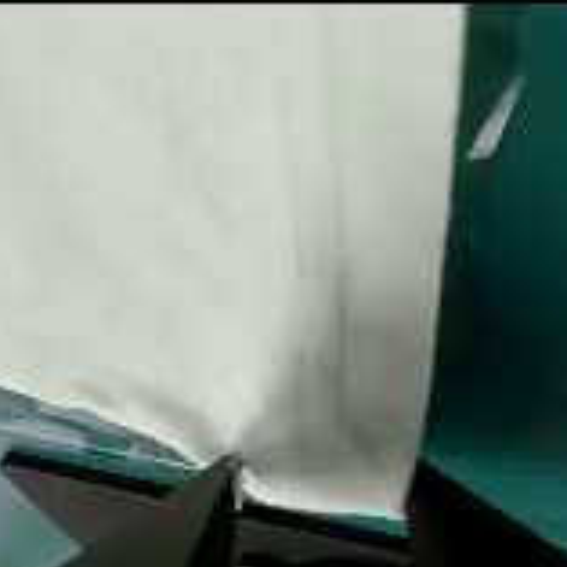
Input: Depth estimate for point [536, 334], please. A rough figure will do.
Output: roughly 15 cm
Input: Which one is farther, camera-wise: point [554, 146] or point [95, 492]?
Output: point [95, 492]
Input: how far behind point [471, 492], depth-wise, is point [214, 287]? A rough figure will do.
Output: roughly 3 cm
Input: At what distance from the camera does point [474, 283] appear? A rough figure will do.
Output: roughly 14 cm
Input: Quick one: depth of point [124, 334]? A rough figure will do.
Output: roughly 20 cm
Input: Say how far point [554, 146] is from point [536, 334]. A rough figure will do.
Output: roughly 4 cm
